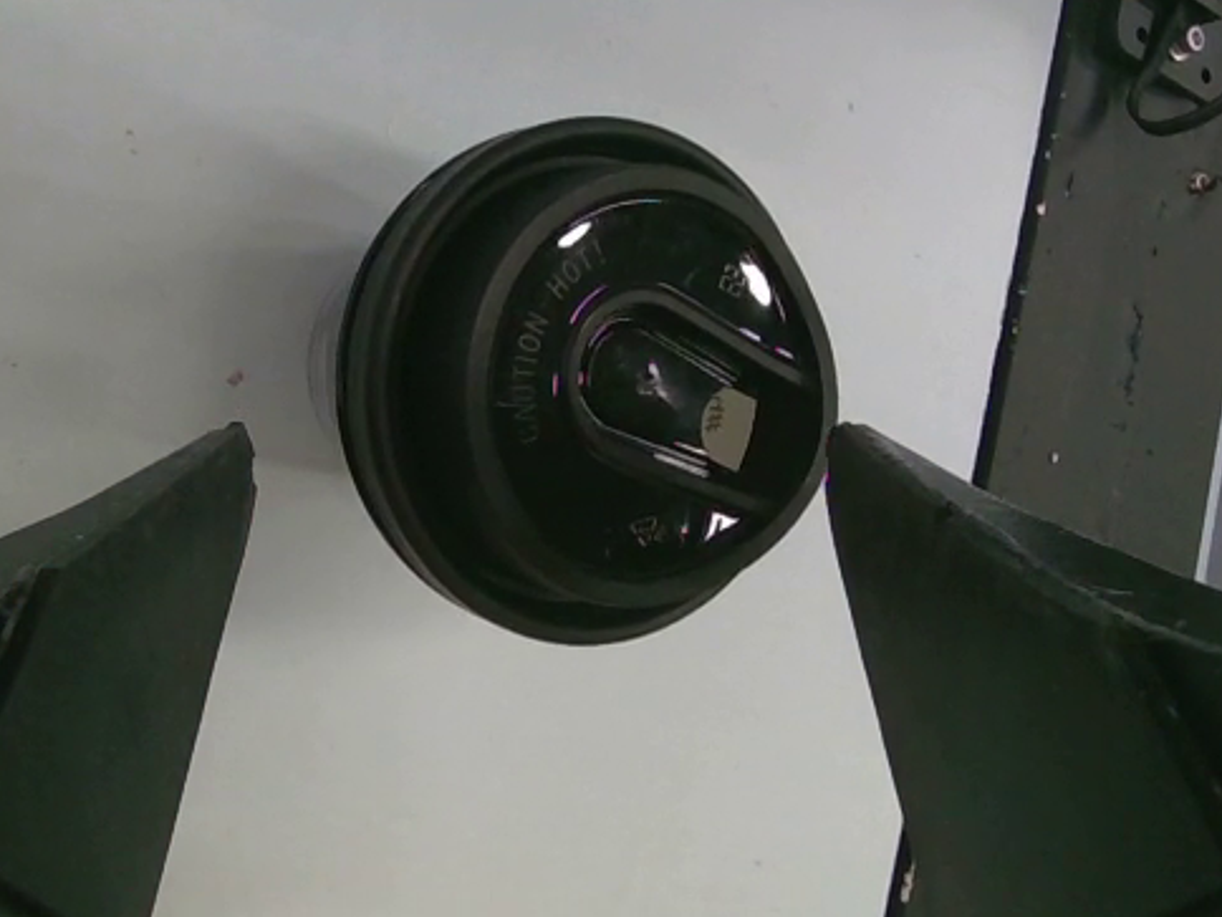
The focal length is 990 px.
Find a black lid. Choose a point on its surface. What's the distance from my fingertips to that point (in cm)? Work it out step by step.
Where the fingertips would meet: pixel (534, 451), depth ≈ 14.9 cm
Black lid: pixel (584, 375), depth ≈ 15.4 cm
Forward = object depth - fingertip depth = 15.4 - 14.9 = 0.5 cm
Right of the fingertips ≈ 0.8 cm
Down from the fingertips ≈ -1.1 cm
Total distance = √(forward² + right² + down²) = √(0.5² + 0.8² + (-1.1)²) = 1.4 cm
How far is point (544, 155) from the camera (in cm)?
15.8
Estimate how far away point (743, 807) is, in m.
0.300
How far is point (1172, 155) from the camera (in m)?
0.383
